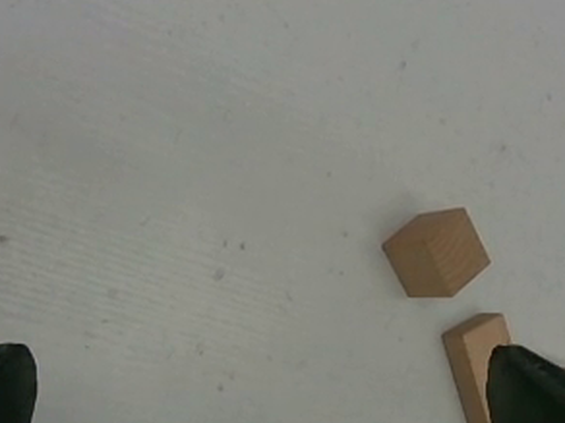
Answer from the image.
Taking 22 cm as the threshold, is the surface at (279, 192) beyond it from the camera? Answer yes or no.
Yes

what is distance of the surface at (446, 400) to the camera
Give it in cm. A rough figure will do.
Approx. 36 cm

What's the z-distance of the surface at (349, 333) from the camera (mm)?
Approx. 334 mm

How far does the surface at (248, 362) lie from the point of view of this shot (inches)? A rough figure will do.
Approx. 12 in

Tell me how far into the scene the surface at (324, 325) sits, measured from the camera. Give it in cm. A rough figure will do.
Approx. 33 cm

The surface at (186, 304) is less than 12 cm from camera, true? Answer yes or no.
No

